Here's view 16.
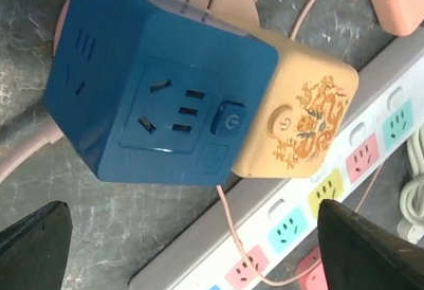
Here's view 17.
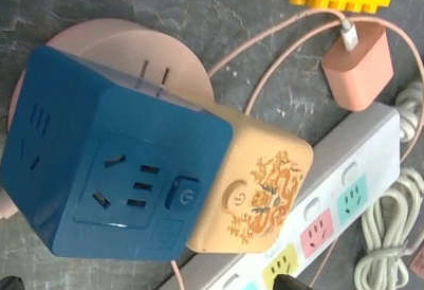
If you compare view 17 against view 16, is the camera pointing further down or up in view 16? down
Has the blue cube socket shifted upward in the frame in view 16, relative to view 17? yes
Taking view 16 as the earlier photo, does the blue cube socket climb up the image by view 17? no
